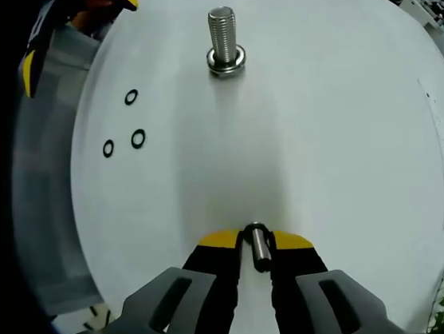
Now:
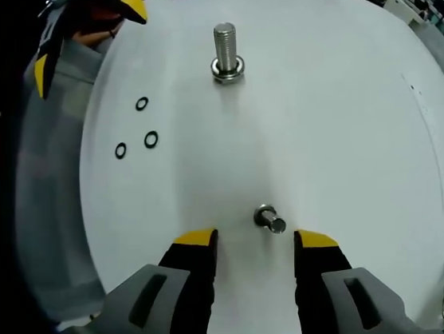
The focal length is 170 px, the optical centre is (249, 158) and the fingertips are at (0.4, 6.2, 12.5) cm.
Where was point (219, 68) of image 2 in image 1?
[216, 59]
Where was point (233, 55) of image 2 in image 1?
[232, 44]
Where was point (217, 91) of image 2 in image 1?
[213, 85]
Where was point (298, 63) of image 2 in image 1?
[309, 56]
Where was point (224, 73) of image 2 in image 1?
[221, 65]
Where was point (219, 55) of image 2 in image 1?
[215, 44]
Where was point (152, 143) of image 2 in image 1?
[139, 142]
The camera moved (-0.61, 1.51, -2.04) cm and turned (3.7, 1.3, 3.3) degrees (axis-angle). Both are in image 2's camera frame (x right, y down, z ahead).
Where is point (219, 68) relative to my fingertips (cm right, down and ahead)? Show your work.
Same point in image 1: (216, 59)
Lens distortion: too large to triangulate
Estimated depth ≈ 15.7 cm
Right of the camera ≈ -3.1 cm
Down from the camera ≈ -9.3 cm
From the fingertips = (right, down, depth) − fingertips = (-3.1, -9.3, 15.7) − (0.4, 6.2, 12.5) = (-3.5, -15.5, 3.2) cm
Would the fingertips close on that exact spot? no
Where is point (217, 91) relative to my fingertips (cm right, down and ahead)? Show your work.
Same point in image 1: (213, 85)
Lens distortion: small
Without the rotation = (213, 85) rotated by (-3.7, -1.3, -3.3) degrees = (206, 100)
Disparity in x = 206 − 217 = -11 px
Pixels from centre = 206 − 249 = -43 px
Depth = (focal length × move right − pixels from centre × move ahead) ÷ disparity = (170 × (-0.61) − (-43) × (-2.04)) ÷ (-11) = (-103.7 − 87.72) ÷ (-11) = -191.42 ÷ (-11) = 17.4 cm
Right of the camera ≈ -3.6 cm
Down from the camera ≈ -7.3 cm
From the fingertips = (right, down, depth) − fingertips = (-3.6, -7.3, 17.4) − (0.4, 6.2, 12.5) = (-4.0, -13.5, 4.9) cm
Would the fingertips close on that exact spot? no
